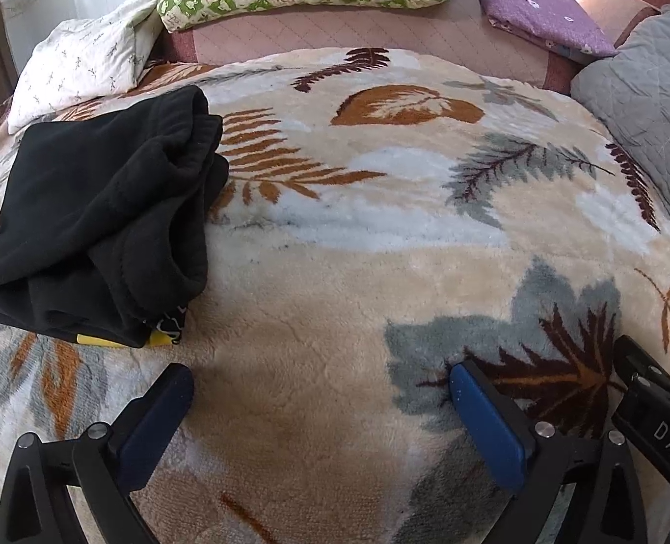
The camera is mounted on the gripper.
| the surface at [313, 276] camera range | 13.1 centimetres |
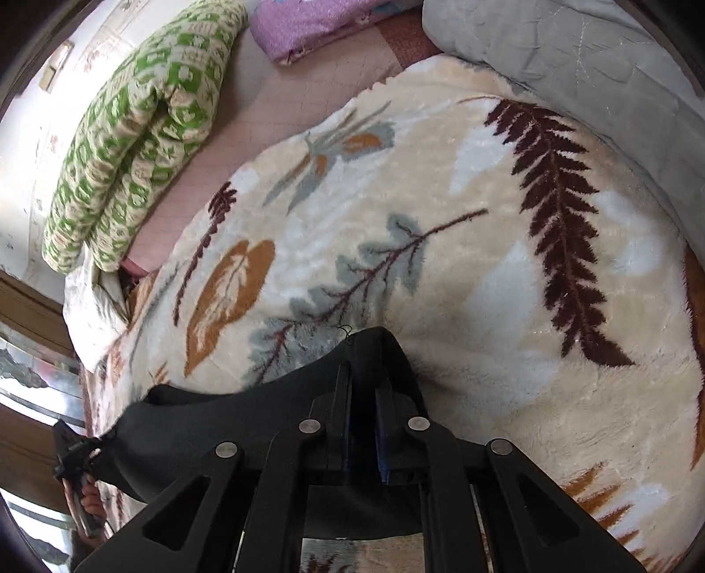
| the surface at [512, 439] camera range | 9.0 centimetres |
